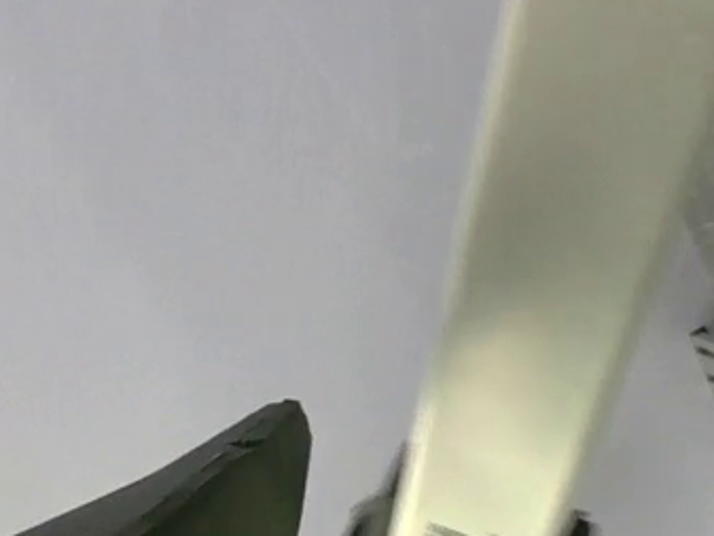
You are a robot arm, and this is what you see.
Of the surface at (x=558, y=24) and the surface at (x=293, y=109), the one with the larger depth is the surface at (x=293, y=109).
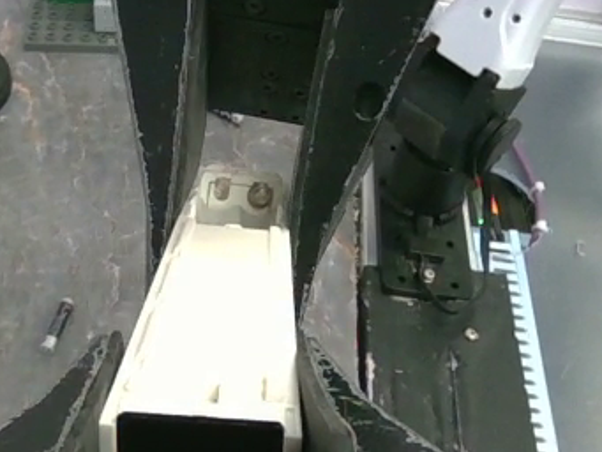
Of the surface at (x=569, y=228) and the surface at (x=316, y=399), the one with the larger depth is the surface at (x=569, y=228).
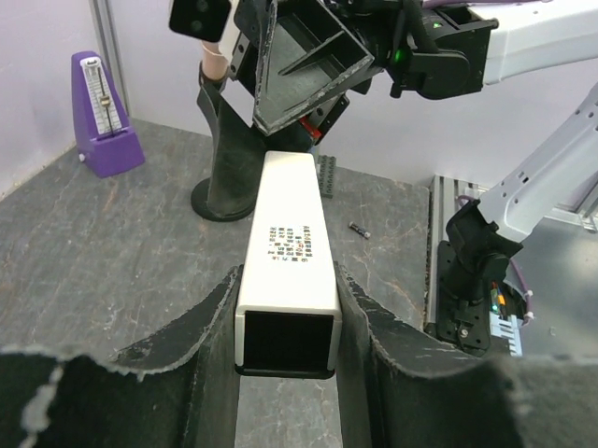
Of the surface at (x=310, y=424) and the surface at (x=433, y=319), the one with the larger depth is the surface at (x=433, y=319).
